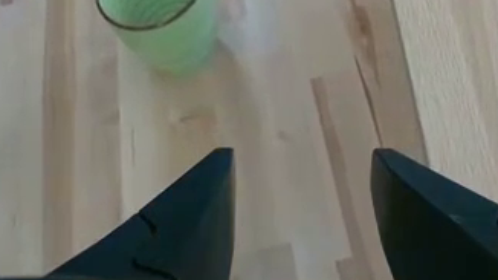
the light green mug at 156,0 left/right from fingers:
Left 10.6 centimetres.
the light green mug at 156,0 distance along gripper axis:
32.5 centimetres.
